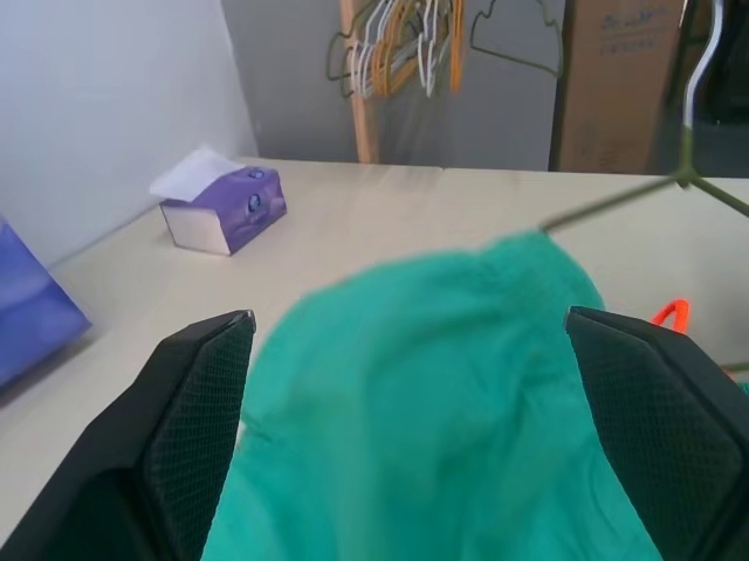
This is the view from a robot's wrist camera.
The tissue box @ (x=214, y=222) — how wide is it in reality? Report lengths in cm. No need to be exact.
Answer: 9 centimetres
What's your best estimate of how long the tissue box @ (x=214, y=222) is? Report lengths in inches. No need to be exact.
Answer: 6 inches
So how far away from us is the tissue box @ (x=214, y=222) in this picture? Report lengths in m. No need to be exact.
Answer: 0.54 metres
